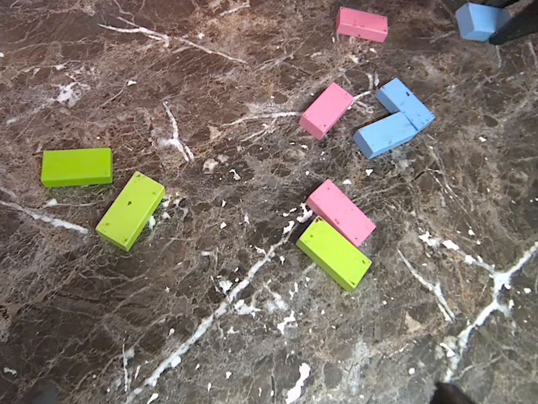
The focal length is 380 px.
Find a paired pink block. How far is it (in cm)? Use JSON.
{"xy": [328, 202], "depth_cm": 35.5}
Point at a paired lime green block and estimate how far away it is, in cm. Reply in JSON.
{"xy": [124, 220], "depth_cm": 32.3}
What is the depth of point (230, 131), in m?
0.391
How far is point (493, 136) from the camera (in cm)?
43.5
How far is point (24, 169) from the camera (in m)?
0.345
